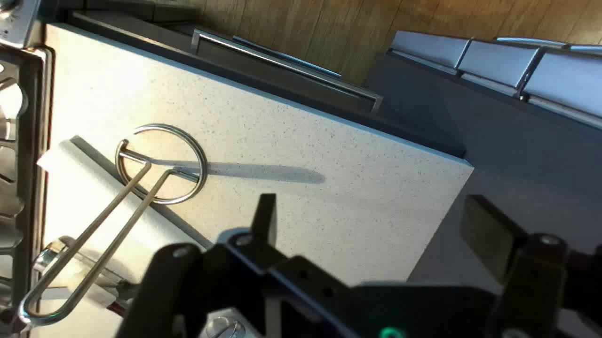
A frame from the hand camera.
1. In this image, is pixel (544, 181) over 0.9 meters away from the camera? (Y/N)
N.
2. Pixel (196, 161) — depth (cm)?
About 55.3 centimeters.
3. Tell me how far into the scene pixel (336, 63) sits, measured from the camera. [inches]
About 53.5 inches.
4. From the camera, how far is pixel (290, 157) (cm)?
About 55.8 centimeters.
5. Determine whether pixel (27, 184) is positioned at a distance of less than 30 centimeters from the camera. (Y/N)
N.
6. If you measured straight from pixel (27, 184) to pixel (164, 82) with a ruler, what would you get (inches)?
About 10.4 inches.
